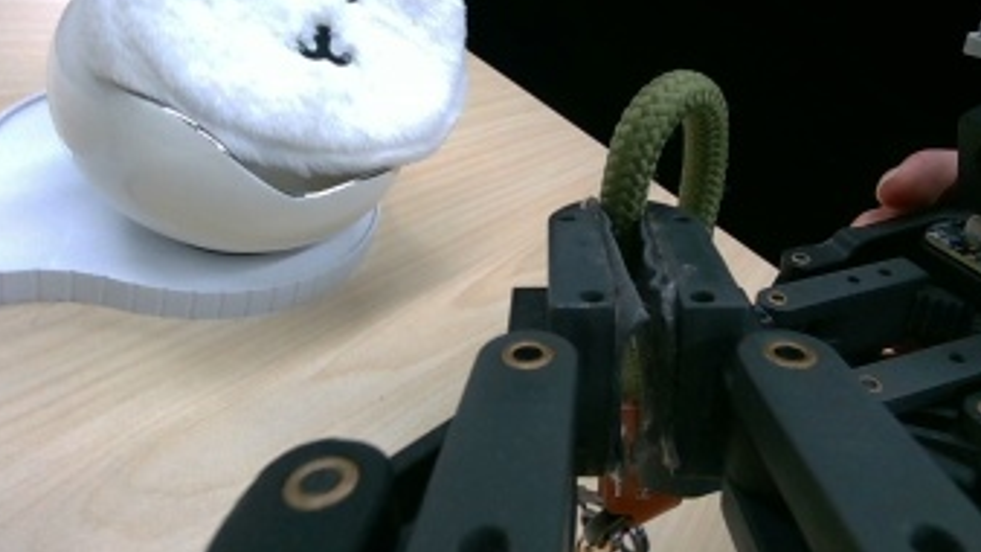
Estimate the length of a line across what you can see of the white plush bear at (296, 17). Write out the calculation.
Physical span ~ 14.1 cm
Endpoints: (76, 17), (462, 17)
Span in the image = 462 - 76 = 386 px
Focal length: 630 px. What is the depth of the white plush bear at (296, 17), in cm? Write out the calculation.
Depth = focal length * physical span / span in the image = 630 * 14.1 / 386 = 23.0 cm
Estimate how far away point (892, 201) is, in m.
0.19
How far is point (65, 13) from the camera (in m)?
0.22
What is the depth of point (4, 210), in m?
0.24
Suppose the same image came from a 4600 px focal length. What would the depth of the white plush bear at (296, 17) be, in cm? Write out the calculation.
Depth = focal length * physical span / span in the image = 4600 * 14.1 / 386 = 168.0 cm
